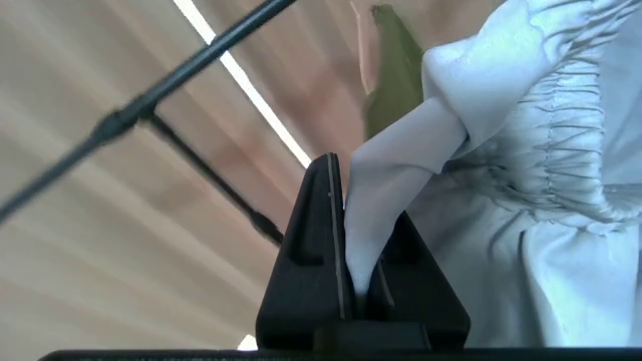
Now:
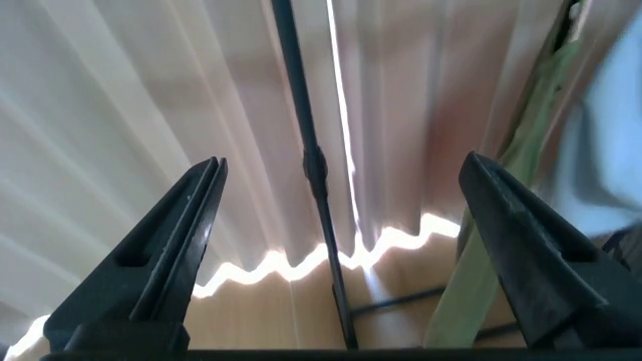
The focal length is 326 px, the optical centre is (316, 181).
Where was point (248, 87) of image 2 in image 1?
[222, 174]
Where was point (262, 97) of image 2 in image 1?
[235, 177]
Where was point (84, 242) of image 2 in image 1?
[152, 330]
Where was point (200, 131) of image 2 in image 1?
[201, 218]
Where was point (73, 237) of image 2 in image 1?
[142, 328]
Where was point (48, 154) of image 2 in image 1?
[102, 272]
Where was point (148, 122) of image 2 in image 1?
[162, 225]
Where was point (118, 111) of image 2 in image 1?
[137, 225]
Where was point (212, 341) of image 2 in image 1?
out of view
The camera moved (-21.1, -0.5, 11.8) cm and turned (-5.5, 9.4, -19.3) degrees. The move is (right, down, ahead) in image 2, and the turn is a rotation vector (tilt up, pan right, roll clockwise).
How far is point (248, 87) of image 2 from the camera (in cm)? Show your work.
In image 1: (222, 174)
Lens distortion: small
With the camera's turn undone = (222, 174) rotated by (5.5, -9.4, 19.3) degrees = (174, 99)
Parallax in x = 174 - 248 = -74 px
Pixels from centre = 174 - 316 = -142 px
Depth = (focal length * move right - pixels from centre * move ahead) / parallax = (326 * (-21.1) - (-142) * 11.8) / (-74) = (-6878.6 - (-1675.6)) / (-74) = -5203 / (-74) = 70.3 cm
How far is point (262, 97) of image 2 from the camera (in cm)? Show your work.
In image 1: (235, 177)
Lens distortion: small
With the camera's turn undone = (235, 177) rotated by (5.5, -9.4, 19.3) degrees = (187, 107)
Parallax in x = 187 - 262 = -75 px
Pixels from centre = 187 - 316 = -129 px
Depth = (focal length * move right - pixels from centre * move ahead) / parallax = (326 * (-21.1) - (-129) * 11.8) / (-75) = (-6878.6 - (-1522.2)) / (-75) = -5356.4 / (-75) = 71.4 cm
